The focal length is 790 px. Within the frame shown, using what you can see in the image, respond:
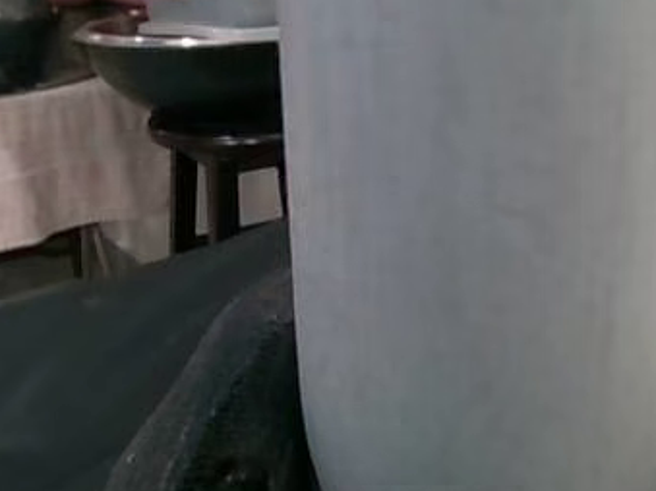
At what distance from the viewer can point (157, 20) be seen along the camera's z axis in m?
0.788

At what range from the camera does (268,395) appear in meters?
0.067

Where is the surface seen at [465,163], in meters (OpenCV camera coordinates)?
(0.009, -0.005, 0.051)

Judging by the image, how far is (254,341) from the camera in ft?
0.238

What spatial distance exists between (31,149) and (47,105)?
0.149ft

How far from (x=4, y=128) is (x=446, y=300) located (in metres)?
0.768

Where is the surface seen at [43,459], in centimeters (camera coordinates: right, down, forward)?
(-10.3, 7.8, 30.2)

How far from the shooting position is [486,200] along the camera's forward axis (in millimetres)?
51

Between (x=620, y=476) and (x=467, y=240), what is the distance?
22 millimetres

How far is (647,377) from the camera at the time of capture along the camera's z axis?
5.5 cm

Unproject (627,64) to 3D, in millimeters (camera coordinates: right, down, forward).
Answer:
(20, -12, 49)

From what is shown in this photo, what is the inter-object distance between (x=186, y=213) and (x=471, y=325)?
787 mm

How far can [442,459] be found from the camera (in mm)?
56

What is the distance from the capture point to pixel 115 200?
2.776ft

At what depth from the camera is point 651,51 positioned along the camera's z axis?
0.050 m

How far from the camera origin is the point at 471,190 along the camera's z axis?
51mm

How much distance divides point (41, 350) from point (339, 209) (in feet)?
1.105
